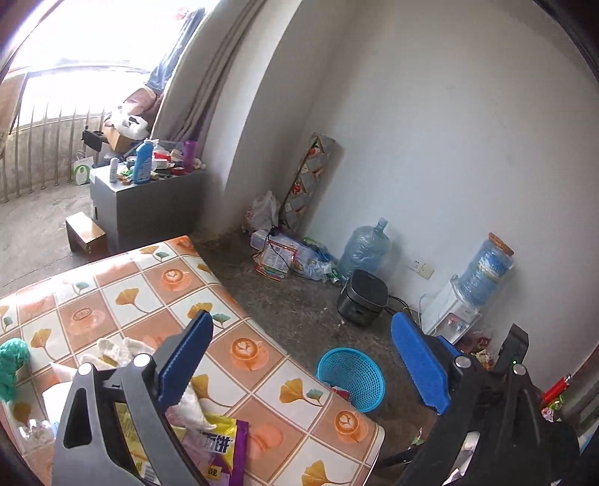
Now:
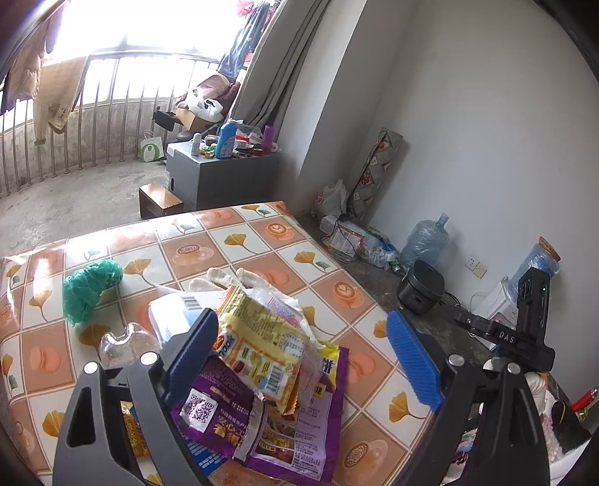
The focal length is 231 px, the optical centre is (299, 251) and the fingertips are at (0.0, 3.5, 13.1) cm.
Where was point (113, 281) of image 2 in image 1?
[20, 362]
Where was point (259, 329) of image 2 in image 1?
[126, 430]
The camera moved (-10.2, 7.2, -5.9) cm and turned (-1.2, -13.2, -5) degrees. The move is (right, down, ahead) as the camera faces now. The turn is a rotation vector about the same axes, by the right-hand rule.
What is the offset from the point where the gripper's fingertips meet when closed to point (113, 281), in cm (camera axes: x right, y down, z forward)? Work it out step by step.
In image 1: (20, 362)
Lens distortion: too large to triangulate
Depth by eye ≈ 22.8 cm
Right of the camera ≈ -24.5 cm
Down from the camera ≈ 3.9 cm
Offset = (right, down, depth) − fingertips = (-24.5, 3.9, 22.8) − (0.0, 3.5, 13.1) = (-24.5, 0.4, 9.7) cm
Between the fingers? no
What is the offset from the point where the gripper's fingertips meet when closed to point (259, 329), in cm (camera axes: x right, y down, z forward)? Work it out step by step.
In image 1: (126, 430)
Lens distortion: too large to triangulate
Depth by eye ≈ 20.7 cm
Right of the camera ≈ -3.8 cm
Down from the camera ≈ 7.4 cm
Offset = (right, down, depth) − fingertips = (-3.8, 7.4, 20.7) − (0.0, 3.5, 13.1) = (-3.8, 3.9, 7.6) cm
Between the fingers? no
